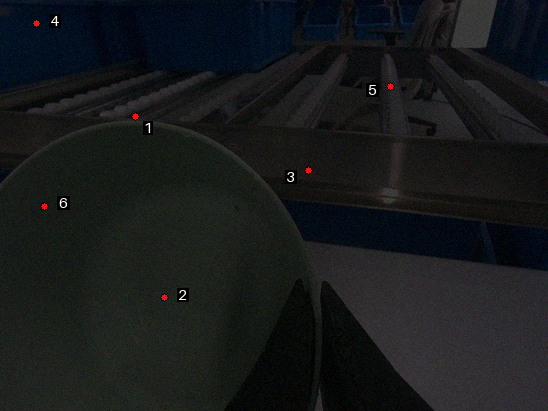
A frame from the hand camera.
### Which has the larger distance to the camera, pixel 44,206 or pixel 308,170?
Pixel 308,170

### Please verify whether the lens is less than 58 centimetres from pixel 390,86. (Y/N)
N

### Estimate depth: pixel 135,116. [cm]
Approx. 61.6 centimetres

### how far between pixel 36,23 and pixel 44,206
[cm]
Approx. 86.2 centimetres

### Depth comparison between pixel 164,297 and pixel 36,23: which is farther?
Pixel 36,23

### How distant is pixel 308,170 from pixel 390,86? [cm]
Approx. 44.8 centimetres

